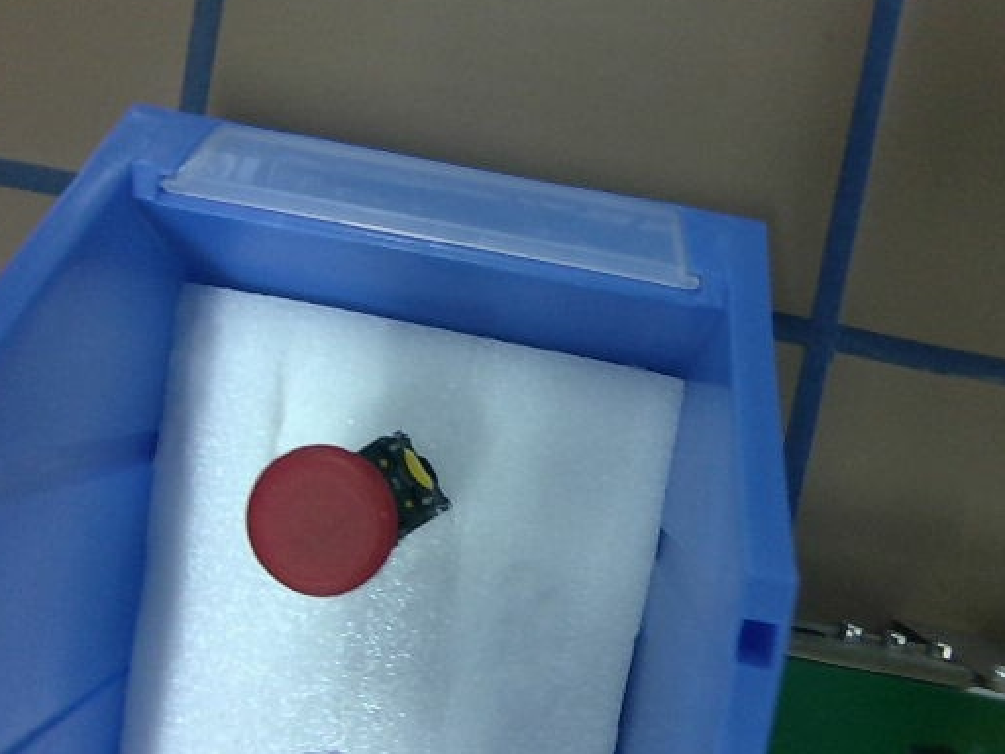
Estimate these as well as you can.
### To tow the red button located at column 324, row 521 further from the centre of the photo, which side of it should the rope be tied to, right or left?
Left.

### Turning the image 90 degrees clockwise, in which half would the red button located at column 324, row 521 land, bottom or top?
Top.

### Sliding the bin located at column 36, row 407 straight sideways out of the frame, which way is the shorter trip, left or right?
Left.

